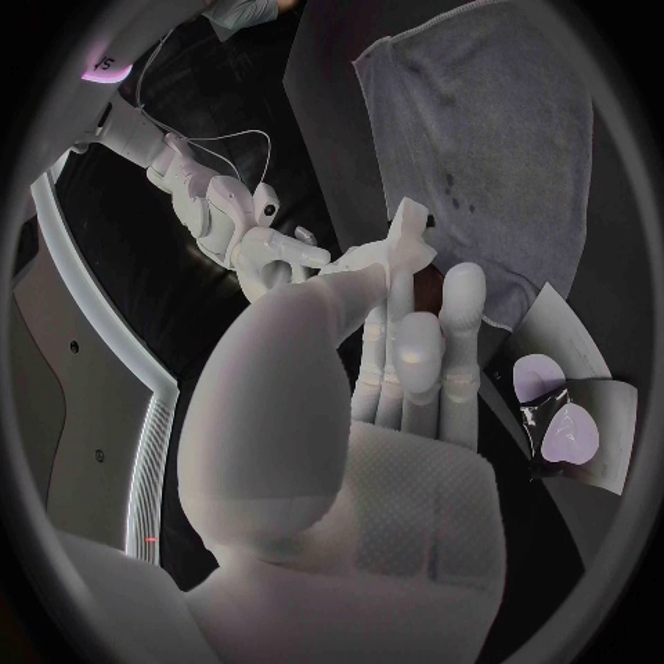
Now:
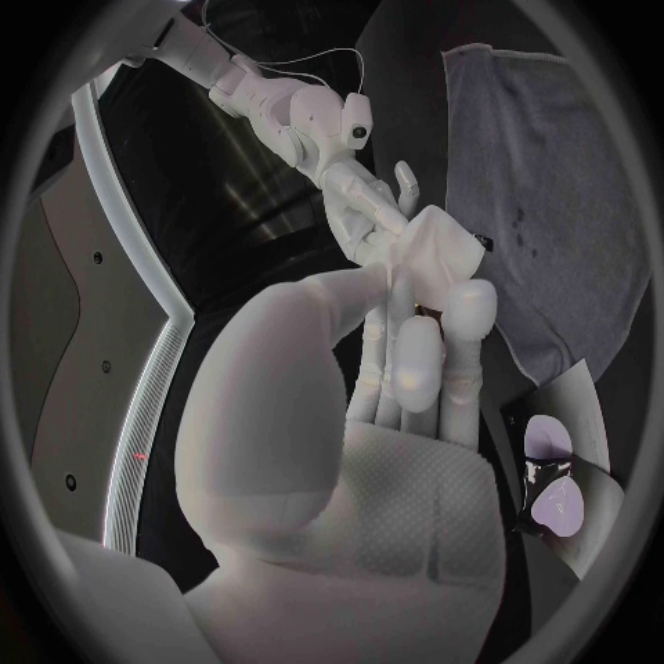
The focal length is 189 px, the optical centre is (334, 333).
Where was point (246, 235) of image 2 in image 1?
[215, 290]
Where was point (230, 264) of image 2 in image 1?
[203, 324]
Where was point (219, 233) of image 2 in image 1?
[187, 295]
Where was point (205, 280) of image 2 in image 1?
[182, 345]
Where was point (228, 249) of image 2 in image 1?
[199, 309]
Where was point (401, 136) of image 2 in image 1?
[336, 153]
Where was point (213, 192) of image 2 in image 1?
[176, 257]
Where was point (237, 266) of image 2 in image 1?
[210, 324]
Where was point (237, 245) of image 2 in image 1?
[207, 303]
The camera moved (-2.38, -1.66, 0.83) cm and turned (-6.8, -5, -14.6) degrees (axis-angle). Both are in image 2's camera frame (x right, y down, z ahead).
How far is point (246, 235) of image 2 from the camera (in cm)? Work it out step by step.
Same point in image 1: (215, 290)
Lens distortion: too large to triangulate
Depth by eye ≈ 94.2 cm
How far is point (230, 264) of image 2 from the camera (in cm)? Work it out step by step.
Same point in image 1: (203, 324)
Lens distortion: too large to triangulate
Depth by eye ≈ 102.2 cm
